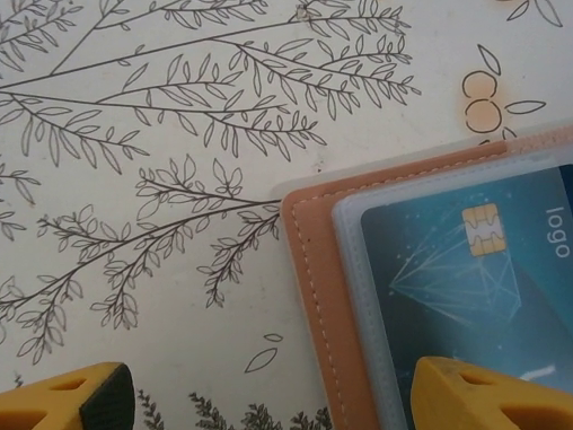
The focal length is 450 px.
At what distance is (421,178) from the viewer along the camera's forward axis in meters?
0.109

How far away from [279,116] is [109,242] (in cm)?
5.3

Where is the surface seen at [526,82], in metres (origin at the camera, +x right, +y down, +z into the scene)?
(0.062, -0.034, 0.118)

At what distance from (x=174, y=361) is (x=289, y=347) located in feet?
0.094

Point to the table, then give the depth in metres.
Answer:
[132, 115], 0.111 metres

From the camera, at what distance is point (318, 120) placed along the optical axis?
4.48 inches

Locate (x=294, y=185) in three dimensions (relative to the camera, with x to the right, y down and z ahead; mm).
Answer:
(2, -7, 112)

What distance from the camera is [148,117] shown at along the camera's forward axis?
0.364ft

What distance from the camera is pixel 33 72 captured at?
11.0cm

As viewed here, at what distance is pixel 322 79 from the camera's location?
114 millimetres

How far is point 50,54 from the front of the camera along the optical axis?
11.0cm

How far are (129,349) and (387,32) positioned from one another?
0.104 meters

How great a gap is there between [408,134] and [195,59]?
5.8cm

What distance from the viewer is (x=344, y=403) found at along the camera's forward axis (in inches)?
4.21

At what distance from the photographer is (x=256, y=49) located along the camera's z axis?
0.114 m
